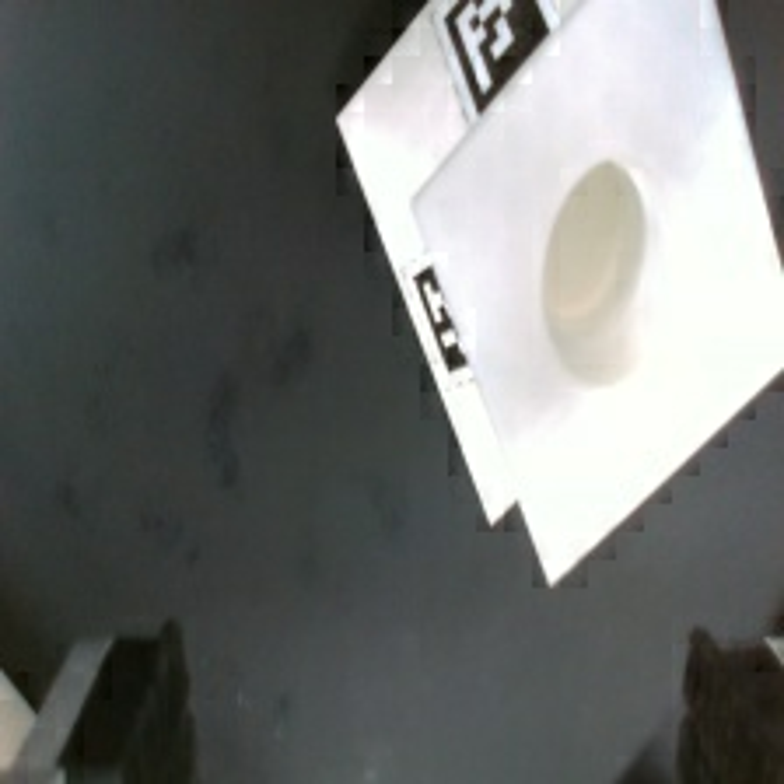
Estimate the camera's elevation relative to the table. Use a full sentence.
The camera is 16.9 centimeters above the table.
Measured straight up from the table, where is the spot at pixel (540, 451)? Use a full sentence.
Measured up from the table, the spot at pixel (540, 451) is at 6.5 centimeters.
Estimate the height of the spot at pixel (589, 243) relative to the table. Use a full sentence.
Relative to the table, the height of the spot at pixel (589, 243) is 4.5 centimeters.
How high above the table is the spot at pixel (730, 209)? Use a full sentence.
Measured up from the table, the spot at pixel (730, 209) is at 6.5 centimeters.
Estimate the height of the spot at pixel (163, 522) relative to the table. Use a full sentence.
Measured up from the table, the spot at pixel (163, 522) is at 0.0 centimeters.
